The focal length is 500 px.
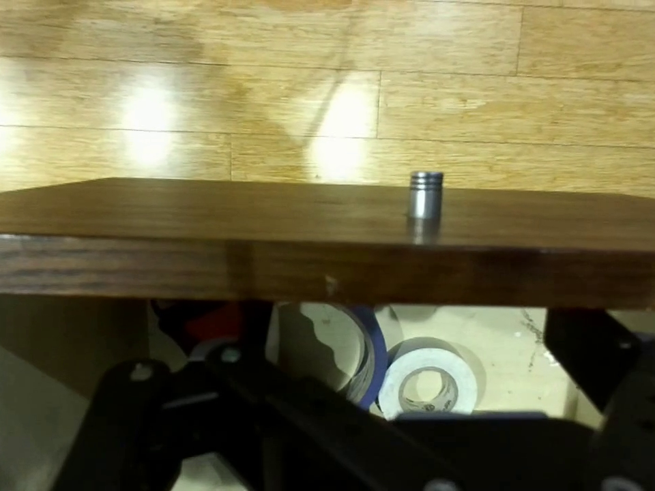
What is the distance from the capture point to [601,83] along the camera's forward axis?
111.5cm

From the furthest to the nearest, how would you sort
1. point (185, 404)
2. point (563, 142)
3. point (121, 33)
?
point (563, 142)
point (121, 33)
point (185, 404)

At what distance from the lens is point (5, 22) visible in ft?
3.365

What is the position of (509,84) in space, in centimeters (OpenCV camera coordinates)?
(39.5, -35.0, 110.2)

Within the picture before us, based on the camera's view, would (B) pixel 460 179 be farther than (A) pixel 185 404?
Yes

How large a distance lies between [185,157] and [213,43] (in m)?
0.246

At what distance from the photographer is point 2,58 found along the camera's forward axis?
1.037 meters

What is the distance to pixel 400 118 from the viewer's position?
1.102 metres

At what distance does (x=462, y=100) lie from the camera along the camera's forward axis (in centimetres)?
110.3

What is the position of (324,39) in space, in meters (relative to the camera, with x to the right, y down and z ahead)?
(-0.007, -0.437, 1.061)

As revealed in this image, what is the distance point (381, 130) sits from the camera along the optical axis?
1105 millimetres

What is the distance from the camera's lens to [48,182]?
1088 mm

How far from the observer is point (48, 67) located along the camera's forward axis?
41.12 inches

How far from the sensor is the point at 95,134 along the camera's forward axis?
1.074 m

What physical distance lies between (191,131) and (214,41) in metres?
0.194

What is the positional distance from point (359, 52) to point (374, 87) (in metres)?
0.080

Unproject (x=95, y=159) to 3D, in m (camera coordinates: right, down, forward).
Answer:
(-0.506, -0.189, 1.083)

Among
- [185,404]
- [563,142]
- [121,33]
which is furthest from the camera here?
[563,142]

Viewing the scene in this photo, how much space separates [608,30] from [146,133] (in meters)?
1.019

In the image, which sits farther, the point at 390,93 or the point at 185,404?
the point at 390,93

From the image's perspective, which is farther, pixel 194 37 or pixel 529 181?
pixel 529 181

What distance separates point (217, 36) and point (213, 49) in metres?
0.027

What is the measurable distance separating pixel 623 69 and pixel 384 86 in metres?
0.526
